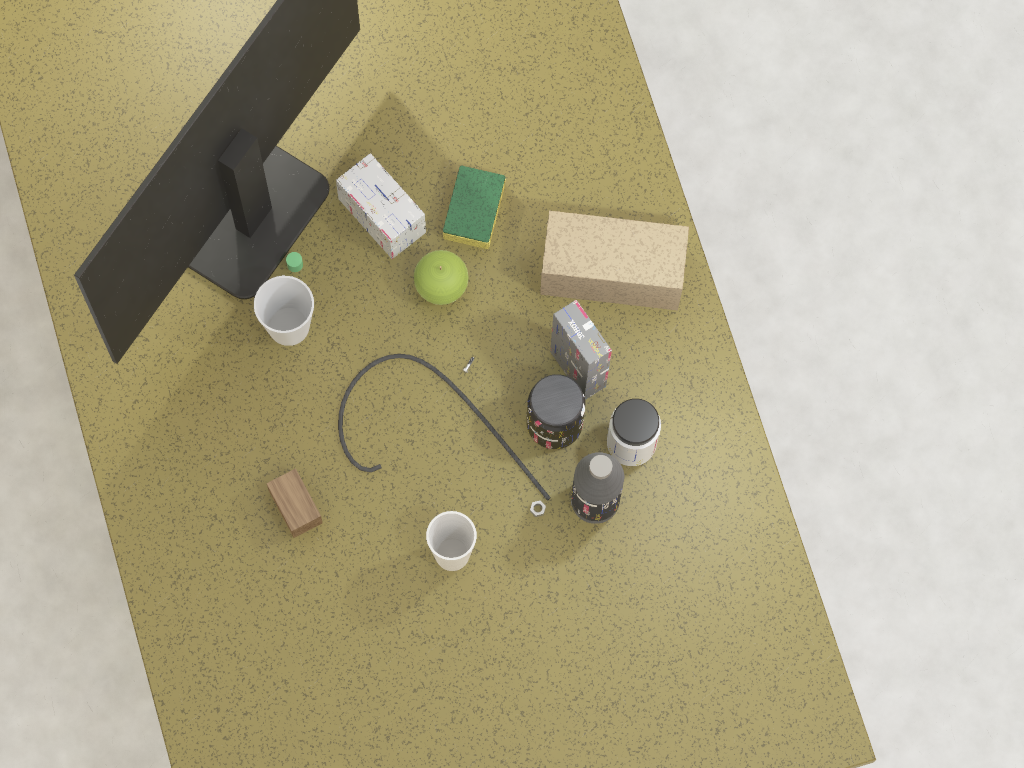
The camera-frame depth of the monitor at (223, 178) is 3.65 m.
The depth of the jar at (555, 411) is 3.66 m.
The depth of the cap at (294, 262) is 3.82 m.
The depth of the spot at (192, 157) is 3.49 m.
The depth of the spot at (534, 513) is 3.73 m.
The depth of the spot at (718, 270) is 4.54 m.
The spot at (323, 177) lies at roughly 3.87 m from the camera.
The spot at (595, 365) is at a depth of 3.65 m.
